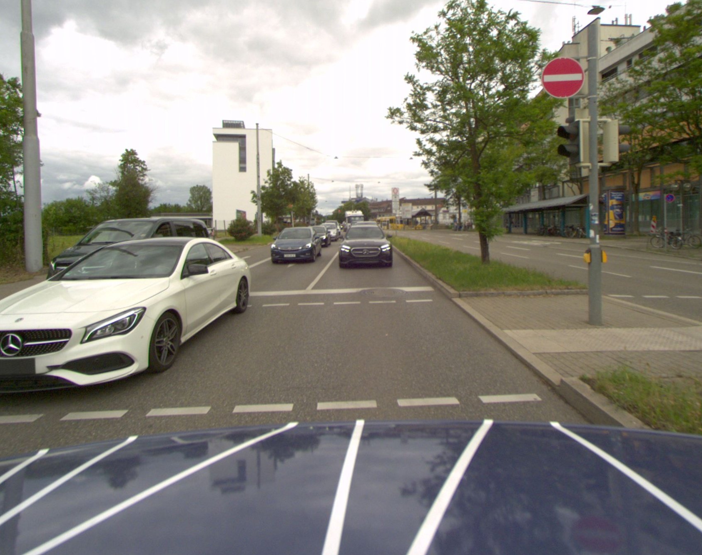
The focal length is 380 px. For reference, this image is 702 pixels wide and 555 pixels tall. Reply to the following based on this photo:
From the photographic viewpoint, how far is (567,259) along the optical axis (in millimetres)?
16892

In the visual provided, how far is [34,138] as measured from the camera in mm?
11337

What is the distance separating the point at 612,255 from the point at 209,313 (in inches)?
842

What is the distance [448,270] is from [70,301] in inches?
329

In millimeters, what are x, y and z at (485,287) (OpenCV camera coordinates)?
(2857, 182, 8047)

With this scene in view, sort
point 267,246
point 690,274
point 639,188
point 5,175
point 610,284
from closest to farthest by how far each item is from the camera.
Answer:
point 610,284 < point 5,175 < point 690,274 < point 267,246 < point 639,188

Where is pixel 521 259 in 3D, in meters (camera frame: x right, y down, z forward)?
(7.45, -0.80, 16.32)

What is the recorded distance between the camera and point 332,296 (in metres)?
8.87

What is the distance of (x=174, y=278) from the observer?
559 cm

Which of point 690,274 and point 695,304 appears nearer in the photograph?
point 695,304

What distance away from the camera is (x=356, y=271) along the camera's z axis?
13.0 meters

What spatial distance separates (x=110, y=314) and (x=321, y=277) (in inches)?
325

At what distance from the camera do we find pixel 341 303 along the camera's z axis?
8.15 meters

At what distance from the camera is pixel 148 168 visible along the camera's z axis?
69899 millimetres

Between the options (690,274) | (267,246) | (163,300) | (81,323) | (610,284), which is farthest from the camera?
(267,246)

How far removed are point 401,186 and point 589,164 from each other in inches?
931

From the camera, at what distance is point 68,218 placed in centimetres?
5219

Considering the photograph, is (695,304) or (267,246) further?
(267,246)

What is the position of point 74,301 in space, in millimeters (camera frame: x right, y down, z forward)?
(-2982, 237, 4247)

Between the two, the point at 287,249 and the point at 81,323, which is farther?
the point at 287,249

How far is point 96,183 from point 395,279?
6338 centimetres

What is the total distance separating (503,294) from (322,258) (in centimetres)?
1135

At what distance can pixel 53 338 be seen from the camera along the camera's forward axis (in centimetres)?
350
